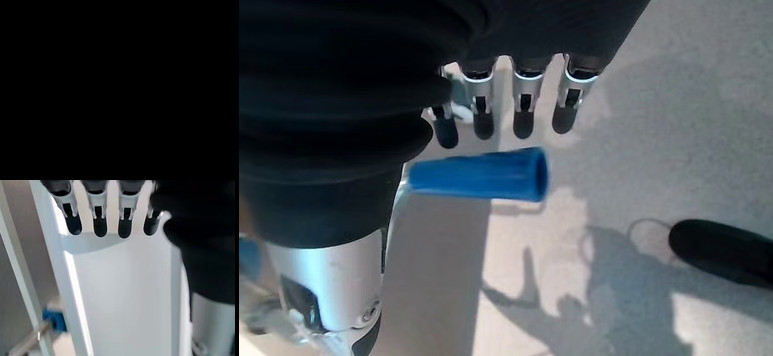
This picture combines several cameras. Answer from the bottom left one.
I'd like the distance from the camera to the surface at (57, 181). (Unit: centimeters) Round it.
Roughly 9cm.

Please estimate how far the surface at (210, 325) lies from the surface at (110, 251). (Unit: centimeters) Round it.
Roughly 13cm.

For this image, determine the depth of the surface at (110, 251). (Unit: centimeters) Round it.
Roughly 18cm.

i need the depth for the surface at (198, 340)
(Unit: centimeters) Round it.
Roughly 7cm.

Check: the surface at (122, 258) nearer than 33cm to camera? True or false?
True.

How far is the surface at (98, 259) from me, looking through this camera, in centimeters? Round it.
Roughly 19cm.

